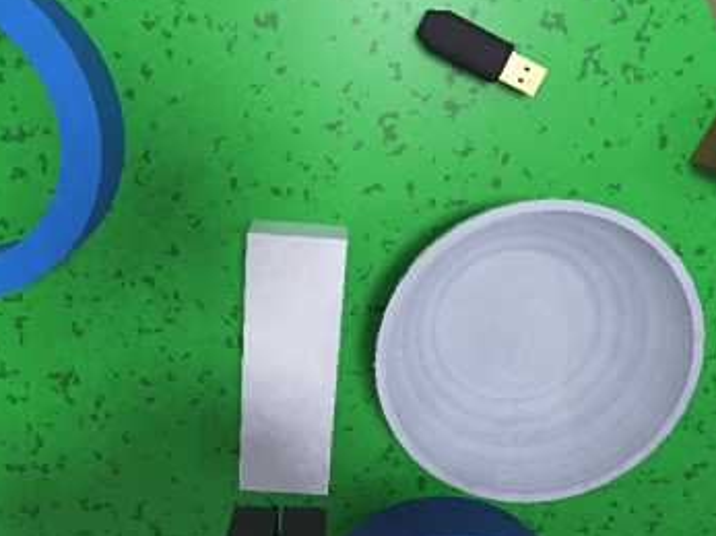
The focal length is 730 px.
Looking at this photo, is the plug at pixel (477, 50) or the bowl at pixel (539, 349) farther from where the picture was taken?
The bowl.
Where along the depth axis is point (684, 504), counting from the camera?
27.4 cm.
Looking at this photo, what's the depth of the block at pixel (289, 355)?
23.3 cm.
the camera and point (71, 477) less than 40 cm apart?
Yes.
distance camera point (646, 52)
22.9 cm.
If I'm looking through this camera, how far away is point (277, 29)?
22.4 cm.
